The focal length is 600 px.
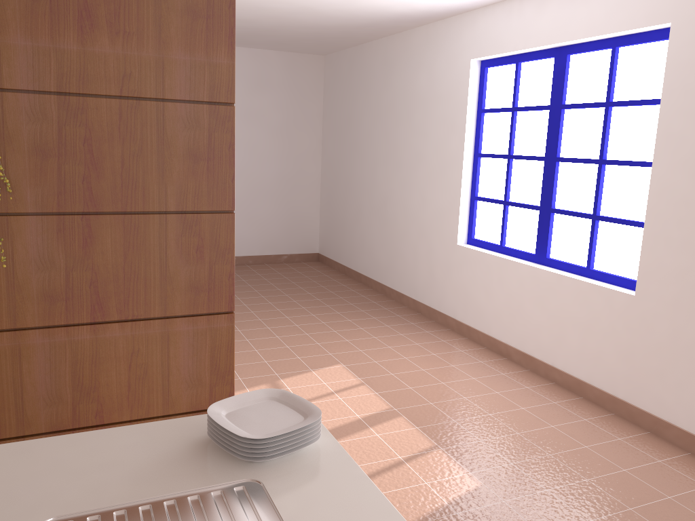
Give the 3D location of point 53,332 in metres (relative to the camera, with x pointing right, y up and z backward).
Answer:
(-1.04, -0.25, -2.13)

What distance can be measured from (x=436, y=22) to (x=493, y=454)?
3.57 meters

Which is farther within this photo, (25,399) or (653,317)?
(653,317)

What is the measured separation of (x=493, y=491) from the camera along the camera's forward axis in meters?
2.64

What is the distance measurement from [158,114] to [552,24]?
2.76 m

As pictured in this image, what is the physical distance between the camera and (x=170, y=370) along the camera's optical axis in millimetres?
2326

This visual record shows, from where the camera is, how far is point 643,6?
3.20 m

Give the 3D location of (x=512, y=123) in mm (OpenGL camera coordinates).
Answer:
(1190, 985, -4335)

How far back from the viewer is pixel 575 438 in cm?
316

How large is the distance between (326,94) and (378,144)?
59.7 inches

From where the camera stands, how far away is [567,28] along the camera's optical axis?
3694 millimetres

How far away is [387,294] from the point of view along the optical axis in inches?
235

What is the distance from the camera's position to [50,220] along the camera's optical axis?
206 cm

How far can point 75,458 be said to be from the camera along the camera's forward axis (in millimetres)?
1270

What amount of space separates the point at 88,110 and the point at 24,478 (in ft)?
4.23

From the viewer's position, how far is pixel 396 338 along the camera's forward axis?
184 inches

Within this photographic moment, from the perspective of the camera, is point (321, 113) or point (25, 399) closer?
point (25, 399)

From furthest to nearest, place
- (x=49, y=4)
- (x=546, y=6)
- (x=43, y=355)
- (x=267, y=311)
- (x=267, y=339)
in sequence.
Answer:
1. (x=267, y=311)
2. (x=267, y=339)
3. (x=546, y=6)
4. (x=43, y=355)
5. (x=49, y=4)

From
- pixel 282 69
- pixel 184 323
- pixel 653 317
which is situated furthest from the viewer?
pixel 282 69

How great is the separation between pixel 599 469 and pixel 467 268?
212 centimetres

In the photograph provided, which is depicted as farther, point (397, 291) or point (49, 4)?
point (397, 291)

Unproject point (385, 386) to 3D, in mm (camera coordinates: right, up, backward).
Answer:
(235, -784, -3748)

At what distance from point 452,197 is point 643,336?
6.58ft
